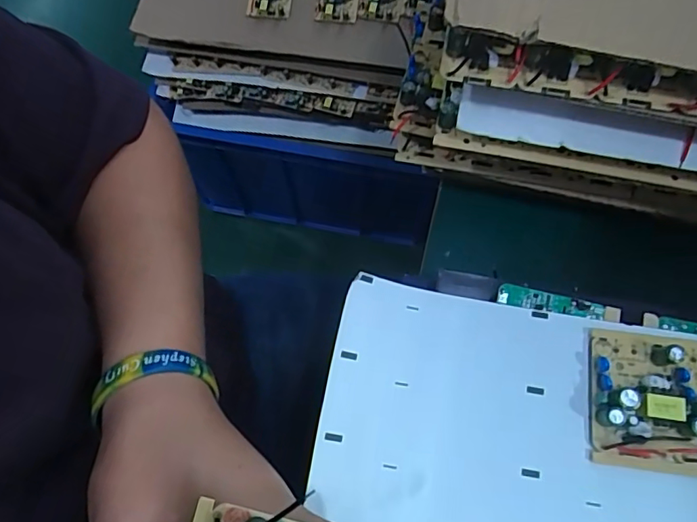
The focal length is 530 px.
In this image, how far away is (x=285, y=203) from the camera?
1.050 m

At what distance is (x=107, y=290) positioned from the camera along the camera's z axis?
26.2 cm

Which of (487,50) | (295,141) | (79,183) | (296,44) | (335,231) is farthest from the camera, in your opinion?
(335,231)

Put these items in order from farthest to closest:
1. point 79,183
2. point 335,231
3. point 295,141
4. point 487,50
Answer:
point 335,231 > point 295,141 > point 79,183 > point 487,50

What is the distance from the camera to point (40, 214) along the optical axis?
0.273 meters

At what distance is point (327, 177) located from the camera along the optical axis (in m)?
0.901

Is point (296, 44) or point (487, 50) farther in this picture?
point (296, 44)

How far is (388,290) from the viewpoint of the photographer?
0.256 m

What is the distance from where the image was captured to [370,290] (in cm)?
25.2

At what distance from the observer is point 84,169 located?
0.302 meters

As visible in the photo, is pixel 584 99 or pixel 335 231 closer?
pixel 584 99

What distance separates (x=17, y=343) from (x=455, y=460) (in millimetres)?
192

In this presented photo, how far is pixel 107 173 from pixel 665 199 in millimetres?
325

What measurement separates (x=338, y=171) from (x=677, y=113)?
2.184 ft

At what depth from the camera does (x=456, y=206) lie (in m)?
0.386

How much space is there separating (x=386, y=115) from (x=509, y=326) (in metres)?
0.588

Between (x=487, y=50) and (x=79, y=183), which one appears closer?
(x=487, y=50)

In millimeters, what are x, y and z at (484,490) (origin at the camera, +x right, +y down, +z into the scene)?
(61, 103, 236)

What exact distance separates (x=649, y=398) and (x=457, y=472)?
8.9 centimetres

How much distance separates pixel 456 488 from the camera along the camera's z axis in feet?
0.773

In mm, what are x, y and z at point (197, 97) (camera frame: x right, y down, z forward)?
(-240, -260, 843)

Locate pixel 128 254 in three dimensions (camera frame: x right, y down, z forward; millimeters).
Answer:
(-114, -3, 276)

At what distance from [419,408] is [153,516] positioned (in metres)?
0.121
